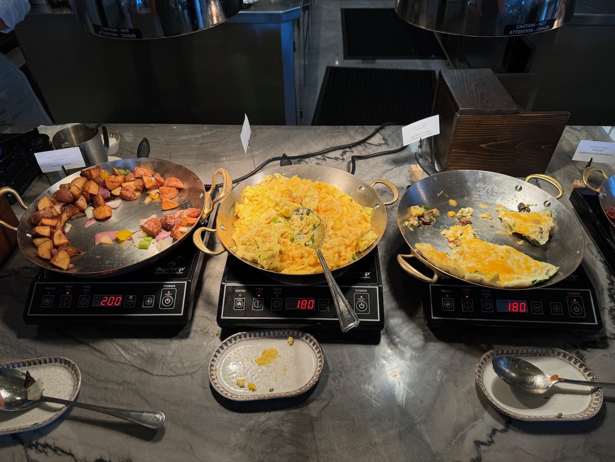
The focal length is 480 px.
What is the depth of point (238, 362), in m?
0.828
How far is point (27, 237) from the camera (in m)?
0.926
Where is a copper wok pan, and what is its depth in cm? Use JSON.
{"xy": [312, 175], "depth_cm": 104.8}
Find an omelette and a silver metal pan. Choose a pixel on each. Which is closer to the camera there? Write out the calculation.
Omelette: pixel (485, 260), depth ~ 87.8 cm
Silver metal pan: pixel (486, 229), depth ~ 96.8 cm
Compare the depths: 87.8 < 96.8
Answer: omelette
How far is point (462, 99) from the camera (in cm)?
108.2
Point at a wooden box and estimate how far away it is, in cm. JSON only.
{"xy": [492, 123], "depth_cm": 106.7}
